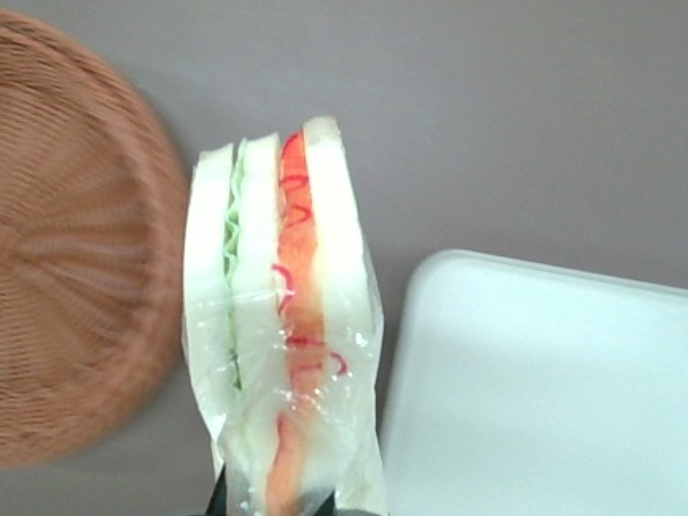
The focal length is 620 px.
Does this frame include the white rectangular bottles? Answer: No.
camera to the sandwich at 281,324 longer than camera to the surface at 94,24? (Use "None" if it's out of view.) Answer: No.
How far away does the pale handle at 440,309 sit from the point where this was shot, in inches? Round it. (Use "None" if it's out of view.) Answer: None
From the viewpoint of this shot, is the surface at 378,378 under 8 inches away? Answer: No.
How much distance separates the camera from the surface at 226,174, in inches? Round it. Answer: 7 inches.
Can you measure the tray at 612,435 to the surface at 257,484, in inches? Round it. (Use "None" if it's out of view.) Answer: 16 inches.
